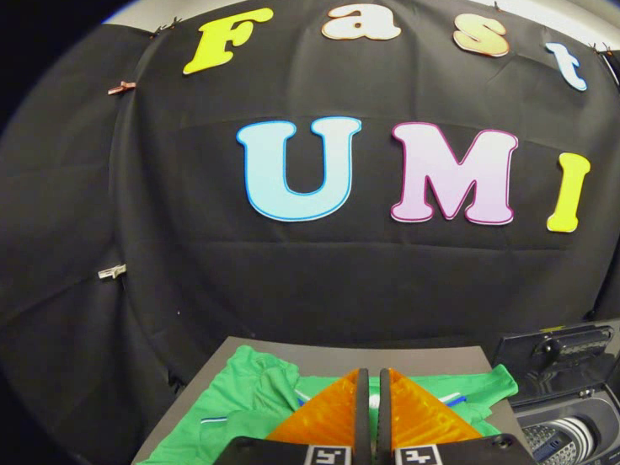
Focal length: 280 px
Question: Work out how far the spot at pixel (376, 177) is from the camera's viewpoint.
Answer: The camera is 69.6 cm from the spot at pixel (376, 177).

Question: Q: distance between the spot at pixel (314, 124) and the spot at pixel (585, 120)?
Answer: Close to 90.4 cm.

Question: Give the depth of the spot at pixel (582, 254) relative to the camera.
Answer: About 60.1 cm.

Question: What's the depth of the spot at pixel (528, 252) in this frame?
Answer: Looks like 65.1 cm.

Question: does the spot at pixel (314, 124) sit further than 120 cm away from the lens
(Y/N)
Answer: N

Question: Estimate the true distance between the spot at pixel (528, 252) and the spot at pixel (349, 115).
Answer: roughly 70.6 cm

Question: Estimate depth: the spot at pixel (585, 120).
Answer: I'd estimate 49.4 cm.

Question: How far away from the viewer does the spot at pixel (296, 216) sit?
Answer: Approximately 74.9 cm.

